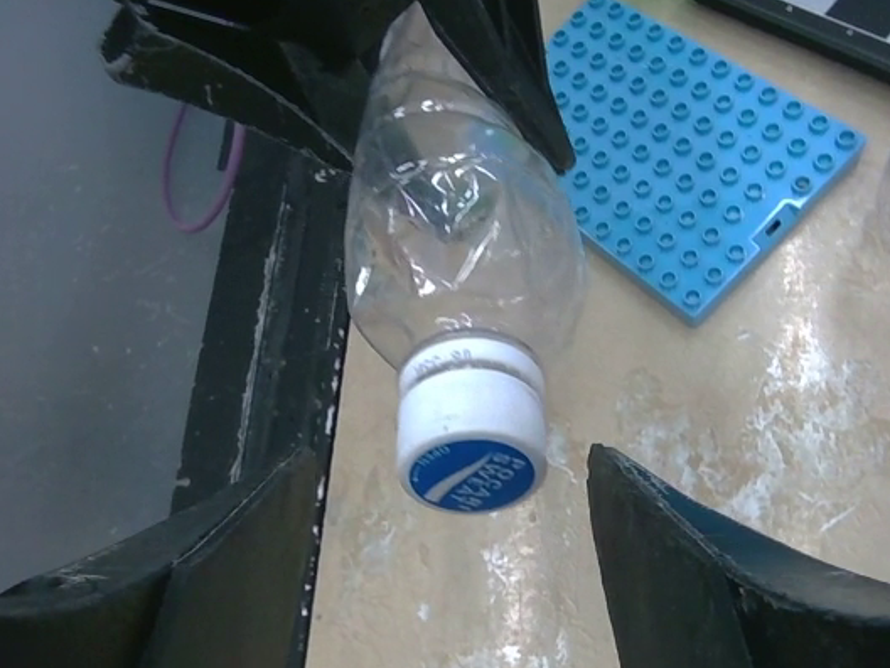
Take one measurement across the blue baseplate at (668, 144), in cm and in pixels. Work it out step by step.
Physical size ≈ 12.6 cm
Edges: (592, 243), (733, 62)
Size in pixels = sqrt((733 - 592)^2 + (243 - 62)^2) = 229 px
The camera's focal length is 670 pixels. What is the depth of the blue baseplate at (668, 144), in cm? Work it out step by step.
Depth = focal length * physical size / size in pixels = 670 * 12.6 / 229 = 36.9 cm
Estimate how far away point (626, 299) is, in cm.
37.3
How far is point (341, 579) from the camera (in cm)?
39.0
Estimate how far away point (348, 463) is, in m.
0.408
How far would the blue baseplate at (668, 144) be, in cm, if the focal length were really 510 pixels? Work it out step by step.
Depth = focal length * physical size / size in pixels = 510 * 12.6 / 229 = 28.1 cm
